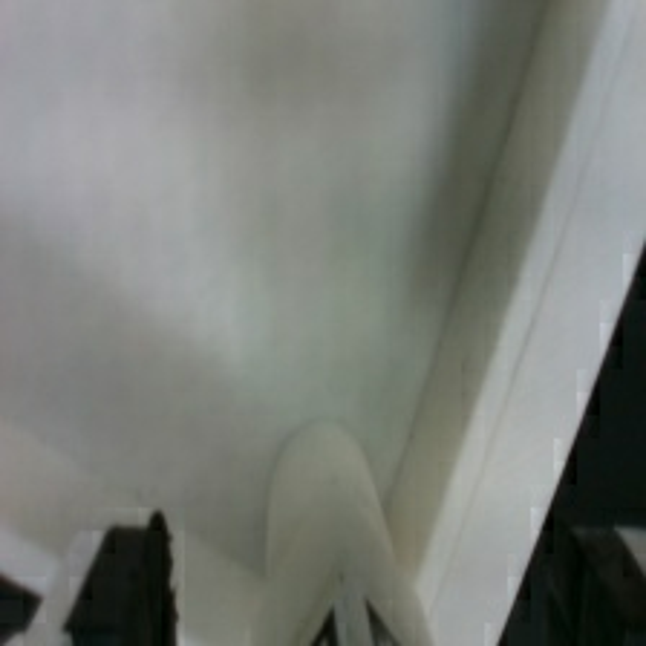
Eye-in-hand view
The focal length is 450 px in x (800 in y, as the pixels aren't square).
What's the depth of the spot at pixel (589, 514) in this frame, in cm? 16.0cm.
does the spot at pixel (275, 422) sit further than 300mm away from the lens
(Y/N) N.
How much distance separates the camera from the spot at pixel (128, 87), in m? 0.119m.
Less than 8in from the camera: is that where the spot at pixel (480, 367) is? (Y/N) Y.
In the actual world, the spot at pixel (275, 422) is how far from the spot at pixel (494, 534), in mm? 65mm.
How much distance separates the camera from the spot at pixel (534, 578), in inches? 6.4in.
